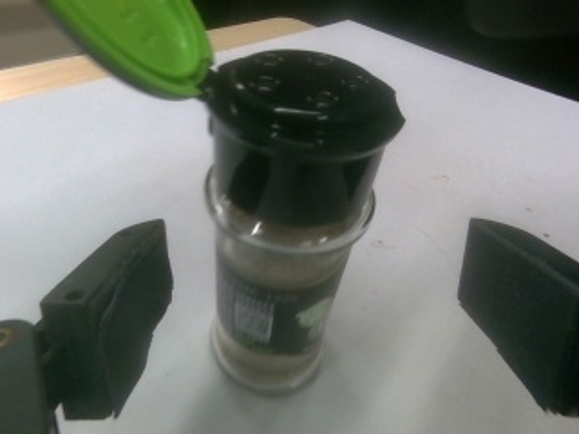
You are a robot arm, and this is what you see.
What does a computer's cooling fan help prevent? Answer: It helps prevent the computer's parts from overheating.
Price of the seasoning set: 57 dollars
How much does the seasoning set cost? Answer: The seasoning set costs 57 dollars.
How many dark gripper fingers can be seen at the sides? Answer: Two
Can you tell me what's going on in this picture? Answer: A clear spice shaker with its green flip cap open stands on a white surface between two dark gripper jaws.
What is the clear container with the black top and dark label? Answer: A spice shaker bottle
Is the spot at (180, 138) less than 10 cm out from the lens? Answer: No.
